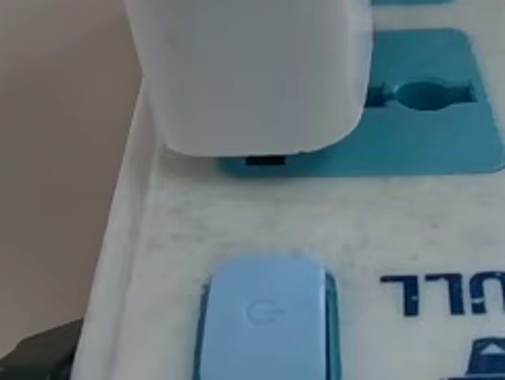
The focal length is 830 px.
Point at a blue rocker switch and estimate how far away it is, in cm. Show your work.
Position in the image: (266, 343)
Opposite edges: (199, 342), (328, 342)
Span in pixels = 328 − 199 = 129 px
True span ≈ 1.1 cm
Depth = focal length × true span ÷ span in pixels = 830 × 1.1 ÷ 129 = 7.1 cm
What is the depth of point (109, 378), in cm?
7.5
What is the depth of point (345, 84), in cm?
8.8
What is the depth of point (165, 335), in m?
0.08
